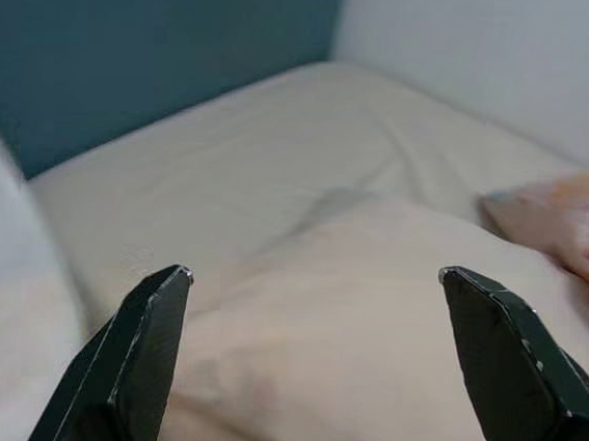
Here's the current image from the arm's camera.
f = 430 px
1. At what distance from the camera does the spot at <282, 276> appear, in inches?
14.0 in
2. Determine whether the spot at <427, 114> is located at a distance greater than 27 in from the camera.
Yes
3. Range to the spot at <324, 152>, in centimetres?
79.9 cm
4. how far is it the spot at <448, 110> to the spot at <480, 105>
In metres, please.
0.067 m
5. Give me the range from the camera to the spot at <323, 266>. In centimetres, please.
36.4 cm
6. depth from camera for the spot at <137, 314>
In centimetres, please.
8.0 cm
